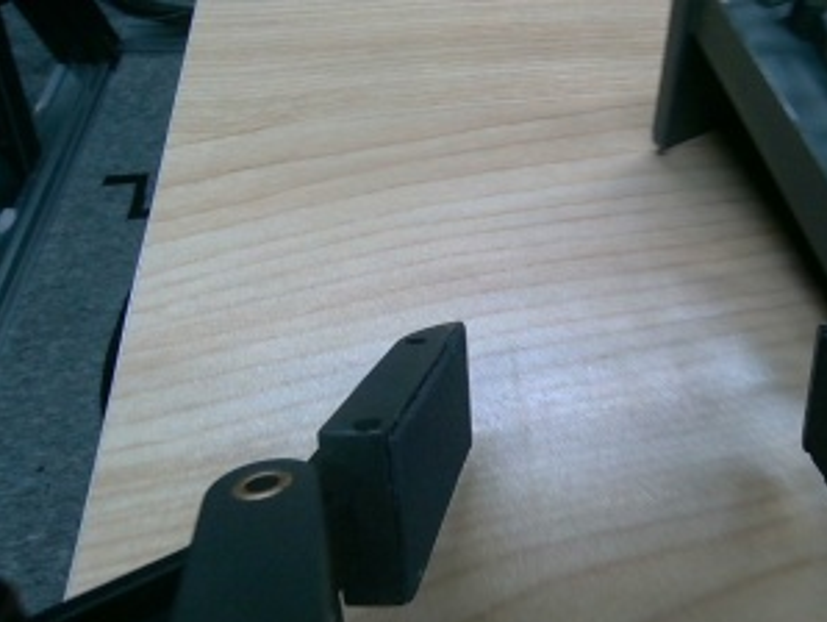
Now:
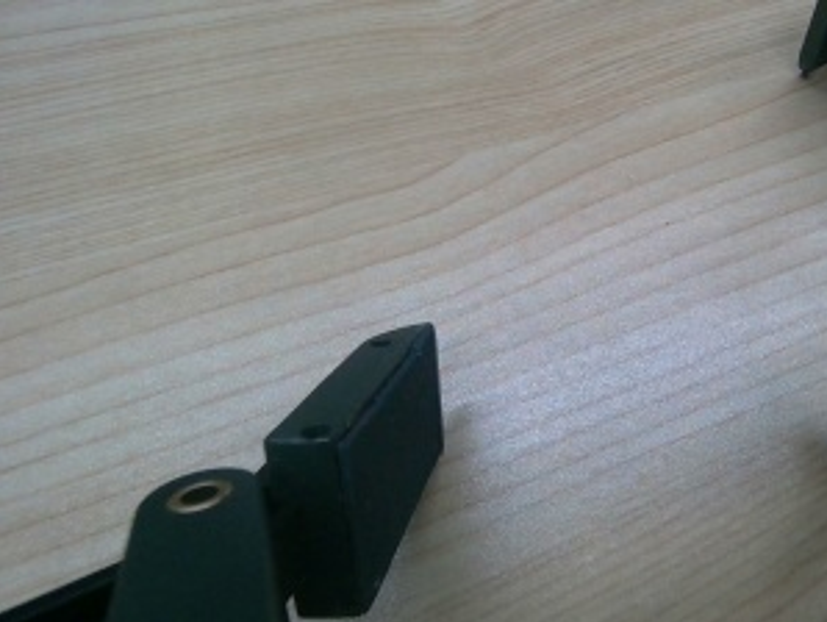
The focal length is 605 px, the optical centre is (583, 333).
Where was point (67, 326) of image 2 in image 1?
[588, 138]
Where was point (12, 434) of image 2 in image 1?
[569, 199]
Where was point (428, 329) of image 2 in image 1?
on the gripper
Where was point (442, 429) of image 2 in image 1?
on the gripper
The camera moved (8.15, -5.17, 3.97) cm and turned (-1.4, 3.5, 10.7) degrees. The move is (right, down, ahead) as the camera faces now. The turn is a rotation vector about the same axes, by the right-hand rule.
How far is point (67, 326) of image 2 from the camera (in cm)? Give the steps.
Same point in image 1: (588, 138)
Lens distortion: small
Without the rotation = (588, 138) rotated by (1.4, -3.5, -10.7) degrees = (513, 127)
Disparity in x = 513 - 67 = 446 px
Pixels from centre = 513 - 583 = -70 px
Depth = (focal length * move right - pixels from centre * move ahead) / disparity = (605 * 8.15 - (-70) * 3.97) / 446 = (4930.75 - (-277.9)) / 446 = 5208.65 / 446 = 11.7 cm
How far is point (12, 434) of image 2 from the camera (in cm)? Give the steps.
Same point in image 1: (569, 199)
Lens distortion: small
Without the rotation = (569, 199) rotated by (1.4, -3.5, -10.7) degrees = (506, 191)
Disparity in x = 506 - 12 = 494 px
Pixels from centre = 506 - 583 = -77 px
Depth = (focal length * move right - pixels from centre * move ahead) / disparity = (605 * 8.15 - (-77) * 3.97) / 494 = (4930.75 - (-305.69)) / 494 = 5236.44 / 494 = 10.6 cm
